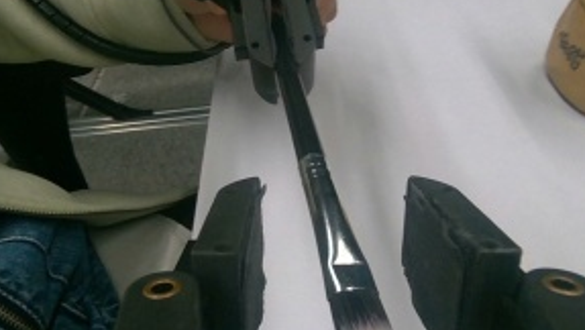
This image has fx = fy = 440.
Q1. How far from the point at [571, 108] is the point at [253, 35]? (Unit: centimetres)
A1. Roughly 23.2cm

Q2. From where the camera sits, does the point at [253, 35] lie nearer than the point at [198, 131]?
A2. Yes

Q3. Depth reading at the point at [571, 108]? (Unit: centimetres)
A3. Roughly 28.7cm

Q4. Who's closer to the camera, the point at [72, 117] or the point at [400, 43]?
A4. The point at [400, 43]

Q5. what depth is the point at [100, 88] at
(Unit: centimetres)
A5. Roughly 148.2cm

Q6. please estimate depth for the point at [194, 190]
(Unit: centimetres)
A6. Roughly 39.9cm

